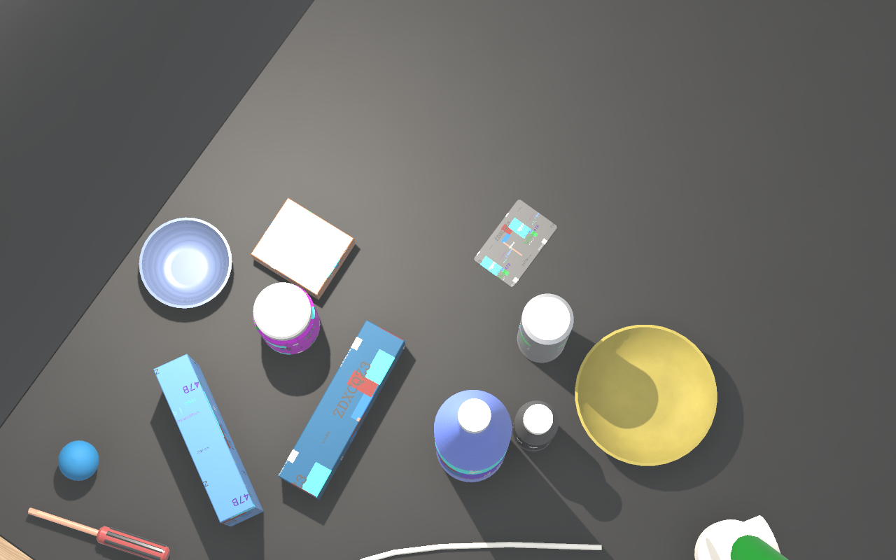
- Now find how far the jar located at [286, 318] is from the can located at [544, 327].
- 0.27 m
- Please report the distance between the lens and the box located at [208, 440].
- 1.70 m
- Quick one: the surface at [388, 359] or the surface at [140, 221], which is farther out from the camera?
- the surface at [140, 221]
- What distance separates the surface at [358, 427] from the camera?
- 1.77 m
- i need the depth for the bottle located at [535, 425]
- 1.68 m
- Find the depth of the can located at [544, 327].
- 1.67 m
- How far is the jar located at [286, 318] from me, looking through this camera?
- 1.71 m
- camera to the surface at [549, 297] distance pls
- 1.68 m
